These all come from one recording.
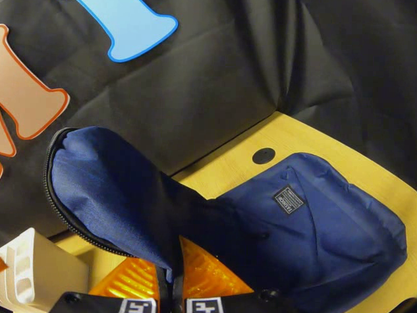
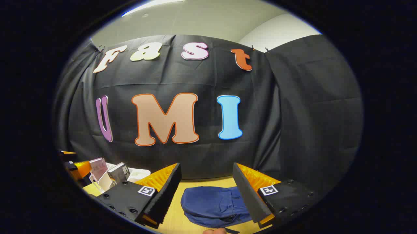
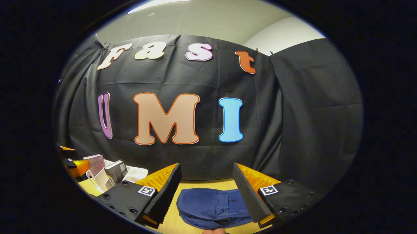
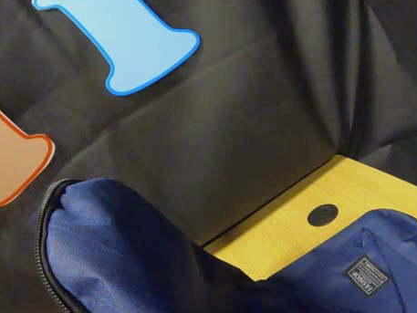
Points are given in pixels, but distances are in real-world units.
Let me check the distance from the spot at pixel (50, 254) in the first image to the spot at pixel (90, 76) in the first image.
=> 0.434m.
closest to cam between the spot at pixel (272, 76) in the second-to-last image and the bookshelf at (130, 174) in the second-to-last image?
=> The bookshelf at (130, 174) in the second-to-last image.
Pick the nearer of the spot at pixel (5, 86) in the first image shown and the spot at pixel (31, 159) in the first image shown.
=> The spot at pixel (5, 86) in the first image shown.
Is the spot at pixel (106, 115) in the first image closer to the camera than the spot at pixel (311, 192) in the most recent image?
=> Yes.
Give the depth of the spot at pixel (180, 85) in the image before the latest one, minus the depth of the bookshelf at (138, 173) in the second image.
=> 0.199m.
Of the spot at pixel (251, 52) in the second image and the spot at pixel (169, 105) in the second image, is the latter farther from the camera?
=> No.
